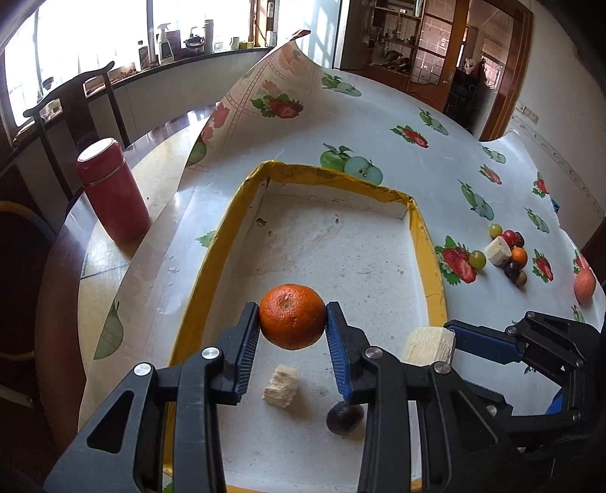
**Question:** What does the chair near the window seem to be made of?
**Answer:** Dark wood

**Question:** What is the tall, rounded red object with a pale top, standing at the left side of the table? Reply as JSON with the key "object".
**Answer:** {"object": "flask"}

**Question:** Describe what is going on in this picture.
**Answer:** A black gripper holds an orange fruit above a shallow white container on a table with a fruit-print cover, with more small items lying nearby.

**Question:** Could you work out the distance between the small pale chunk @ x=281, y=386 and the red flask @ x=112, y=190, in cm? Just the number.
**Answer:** 26

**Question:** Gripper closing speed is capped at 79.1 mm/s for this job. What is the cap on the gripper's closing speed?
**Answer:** The gripper's closing speed is capped at 79.1 mm/s.

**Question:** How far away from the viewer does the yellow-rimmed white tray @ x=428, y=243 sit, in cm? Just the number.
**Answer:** 20

